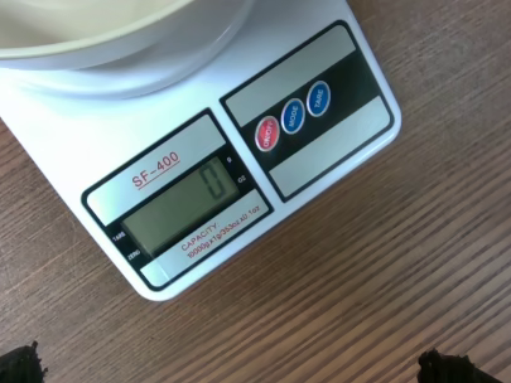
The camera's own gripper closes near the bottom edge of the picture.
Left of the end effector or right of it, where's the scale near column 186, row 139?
It's left for the scale near column 186, row 139.
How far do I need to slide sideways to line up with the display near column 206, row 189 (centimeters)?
Estimate: 1.6 cm left.
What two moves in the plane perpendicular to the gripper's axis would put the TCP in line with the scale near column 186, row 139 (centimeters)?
The sideways and vertical offset from the gripper's axis to the scale near column 186, row 139 is 2.4 cm left and 2.9 cm up.
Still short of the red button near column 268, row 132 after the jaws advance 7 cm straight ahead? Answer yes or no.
yes
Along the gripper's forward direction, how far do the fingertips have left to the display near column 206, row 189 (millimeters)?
102 mm in the pointing direction.
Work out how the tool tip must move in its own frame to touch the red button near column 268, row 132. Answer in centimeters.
Move 1.2 cm right, 2.9 cm up and 11.4 cm forward.
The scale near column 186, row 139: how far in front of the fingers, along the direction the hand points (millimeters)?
That'd be 105 mm.
